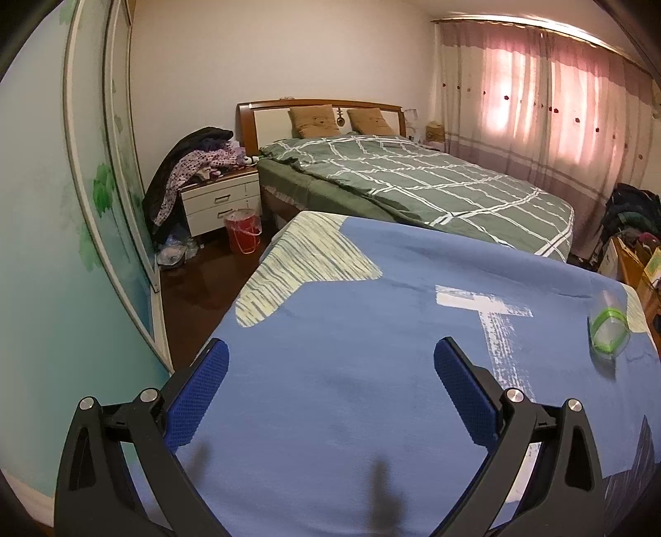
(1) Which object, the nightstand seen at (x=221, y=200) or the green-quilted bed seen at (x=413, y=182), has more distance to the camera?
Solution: The nightstand.
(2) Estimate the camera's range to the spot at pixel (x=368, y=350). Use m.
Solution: 0.18 m.
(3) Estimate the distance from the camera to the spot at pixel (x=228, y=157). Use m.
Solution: 1.56 m.
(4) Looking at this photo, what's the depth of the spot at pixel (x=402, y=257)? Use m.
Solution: 0.27 m.
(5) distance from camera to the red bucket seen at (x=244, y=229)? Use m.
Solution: 1.56 m.
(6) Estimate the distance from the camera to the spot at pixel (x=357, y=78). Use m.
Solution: 2.04 m.
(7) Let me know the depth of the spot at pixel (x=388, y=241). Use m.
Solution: 0.28 m.
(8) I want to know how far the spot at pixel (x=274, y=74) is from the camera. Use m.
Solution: 1.65 m.
